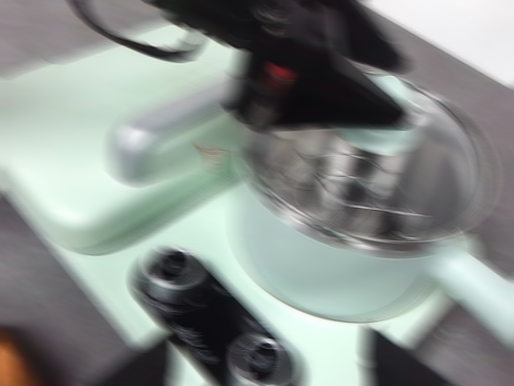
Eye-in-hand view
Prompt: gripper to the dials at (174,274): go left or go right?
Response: left

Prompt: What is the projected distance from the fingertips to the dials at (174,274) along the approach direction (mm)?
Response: 173

